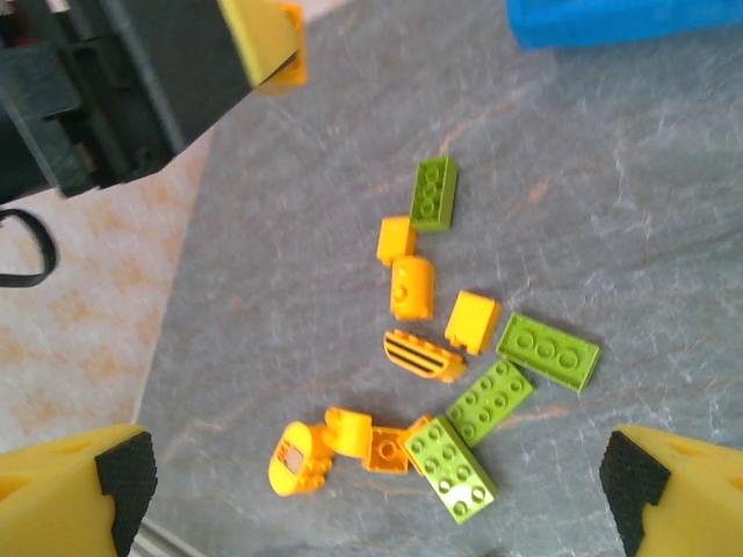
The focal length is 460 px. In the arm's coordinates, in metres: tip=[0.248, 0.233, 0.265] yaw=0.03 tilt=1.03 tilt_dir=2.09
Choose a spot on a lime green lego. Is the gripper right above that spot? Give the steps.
Lime green lego: at (502, 389)
Spot straight below the gripper: (630, 459)
Gap right in the image ≈ -0.072 m
Gap up in the image ≈ 0.048 m
Image right, in the arm's axes = (cos(yaw), sin(yaw)) = (cos(0.03), sin(0.03)) = (1.000, 0.030)
Image up, in the arm's axes = (-sin(yaw), cos(yaw)) = (-0.030, 1.000)
Move = gap right × image right + gap up × image up = -0.072 × (1.000, 0.030) + 0.048 × (-0.030, 1.000) = (-0.073, 0.046) m
Target = tip + move = (0.248, 0.233) + (-0.073, 0.046) = (0.175, 0.279) m
Length of the move = √((-0.073)² + 0.046²) = 0.086 m
Lined up (within 0.02 m)? 0.086 ≥ 0.02, so no
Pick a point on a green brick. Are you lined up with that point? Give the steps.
Green brick: at (460, 482)
Spot straight below the gripper: (630, 459)
Gap right in the image ≈ -0.101 m
Gap up in the image ≈ -0.013 m
Image right, in the arm's axes = (cos(yaw), sin(yaw)) = (cos(0.03), sin(0.03)) = (1.000, 0.030)
Image up, in the arm's axes = (-sin(yaw), cos(yaw)) = (-0.030, 1.000)
Move = gap right × image right + gap up × image up = -0.101 × (1.000, 0.030) + (-0.013) × (-0.030, 1.000) = (-0.101, -0.016) m
Target = tip + move = (0.248, 0.233) + (-0.101, -0.016) = (0.147, 0.217) m
Length of the move = √((-0.101)² + (-0.016)²) = 0.102 m
Lined up (within 0.02 m)? 0.102 ≥ 0.02, so no
